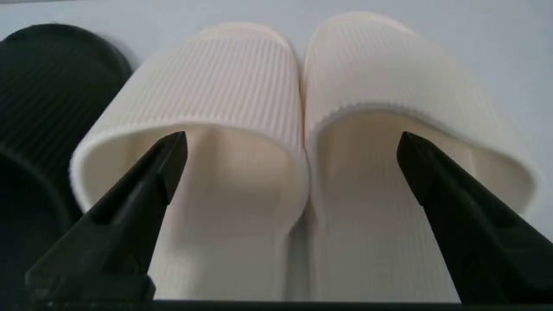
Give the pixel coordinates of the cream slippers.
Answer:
[216,103]

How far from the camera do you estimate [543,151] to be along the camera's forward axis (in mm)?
159
